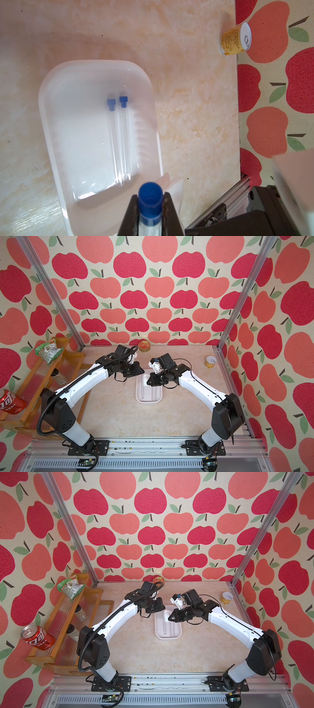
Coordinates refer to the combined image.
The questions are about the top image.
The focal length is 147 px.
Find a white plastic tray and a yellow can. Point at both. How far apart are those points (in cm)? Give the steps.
White plastic tray: at (42, 107), depth ≈ 16.6 cm
Yellow can: at (235, 39), depth ≈ 44.0 cm
Gap across the image ≈ 43.9 cm
Depth gap = 44.0 - 16.6 = 27.4 cm
Straight-line distance = sqrt(gap across the image^2 + depth gap^2) = sqrt(43.9^2 + 27.4^2) = 51.7 cm
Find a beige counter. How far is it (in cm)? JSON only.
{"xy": [188, 102], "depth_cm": 40.4}
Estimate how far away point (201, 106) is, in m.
0.437
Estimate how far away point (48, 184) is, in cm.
22.8
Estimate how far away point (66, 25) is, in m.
0.234
